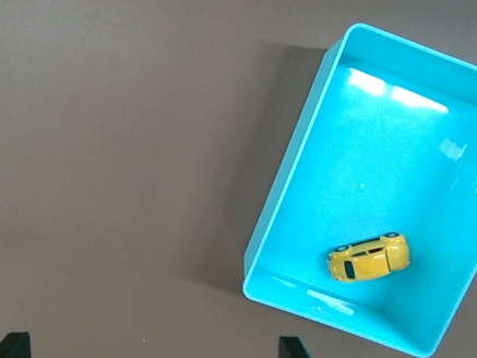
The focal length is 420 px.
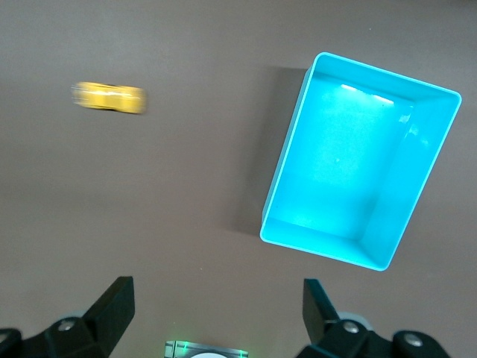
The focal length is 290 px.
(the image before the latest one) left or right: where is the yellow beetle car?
Right
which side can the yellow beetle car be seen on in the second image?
Left
